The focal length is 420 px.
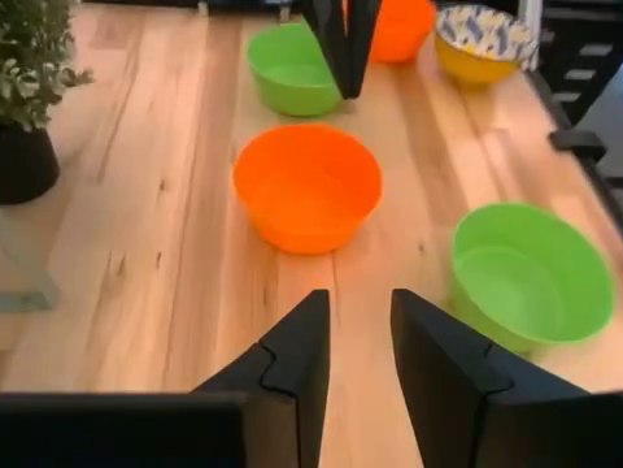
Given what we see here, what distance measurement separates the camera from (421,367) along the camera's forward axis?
8.2 centimetres

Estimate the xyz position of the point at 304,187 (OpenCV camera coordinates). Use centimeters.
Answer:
(-0.6, -4.2, 38.5)

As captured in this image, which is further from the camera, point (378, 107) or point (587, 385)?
point (378, 107)

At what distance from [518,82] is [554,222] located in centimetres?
27.5

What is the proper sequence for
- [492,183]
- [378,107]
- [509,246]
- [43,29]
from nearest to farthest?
[43,29] → [509,246] → [492,183] → [378,107]

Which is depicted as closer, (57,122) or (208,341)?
(208,341)

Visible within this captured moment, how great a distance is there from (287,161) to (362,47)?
176 millimetres

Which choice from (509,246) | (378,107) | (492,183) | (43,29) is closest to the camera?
(43,29)

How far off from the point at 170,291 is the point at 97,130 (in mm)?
202

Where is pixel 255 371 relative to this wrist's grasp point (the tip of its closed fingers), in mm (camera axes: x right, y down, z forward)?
(-22, 1, -45)

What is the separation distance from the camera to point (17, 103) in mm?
255

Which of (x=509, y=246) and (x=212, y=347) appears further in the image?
(x=509, y=246)

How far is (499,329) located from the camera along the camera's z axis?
11.09 inches

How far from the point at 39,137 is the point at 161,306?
16.6 centimetres

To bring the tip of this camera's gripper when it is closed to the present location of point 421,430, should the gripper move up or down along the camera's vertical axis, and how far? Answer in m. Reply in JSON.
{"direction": "down", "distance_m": 0.019}

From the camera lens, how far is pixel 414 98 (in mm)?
486

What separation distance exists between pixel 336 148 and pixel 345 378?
0.642 feet

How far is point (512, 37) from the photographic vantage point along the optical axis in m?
0.507

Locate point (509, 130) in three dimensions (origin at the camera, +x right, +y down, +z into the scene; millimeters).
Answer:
(222, -116, 463)

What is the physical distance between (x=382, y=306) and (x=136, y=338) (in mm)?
178

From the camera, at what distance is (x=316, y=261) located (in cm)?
34.1

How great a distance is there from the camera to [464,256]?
0.352 meters

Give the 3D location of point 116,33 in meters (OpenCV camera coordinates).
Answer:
(-0.238, -0.245, 0.519)

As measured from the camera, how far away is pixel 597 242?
0.375 metres

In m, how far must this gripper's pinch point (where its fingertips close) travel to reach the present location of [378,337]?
0.207

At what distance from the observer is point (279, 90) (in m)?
0.420

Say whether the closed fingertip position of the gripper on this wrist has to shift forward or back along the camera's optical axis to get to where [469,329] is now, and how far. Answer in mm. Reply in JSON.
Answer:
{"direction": "back", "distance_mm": 29}
